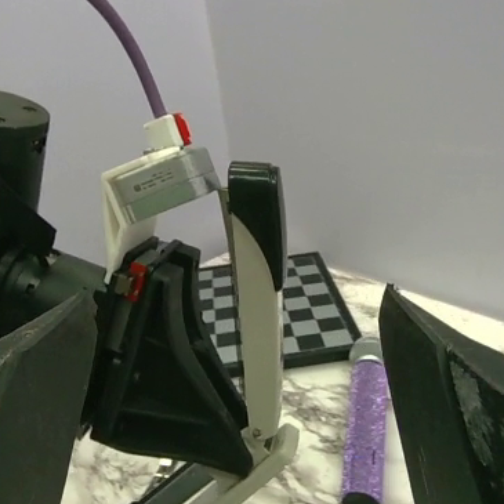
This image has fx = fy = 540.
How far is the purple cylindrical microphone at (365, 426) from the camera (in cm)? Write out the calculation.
Physical span ≈ 3.7 cm
Endpoints: (348, 426), (385, 428)
Apparent span = sqrt((385 - 348)^2 + (428 - 426)^2) = 37 px
Depth = focal length * physical span / apparent span = 540 * 3.7 / 37 = 54.0 cm
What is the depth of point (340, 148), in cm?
88.1
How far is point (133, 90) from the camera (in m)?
0.916
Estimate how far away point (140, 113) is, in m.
0.936
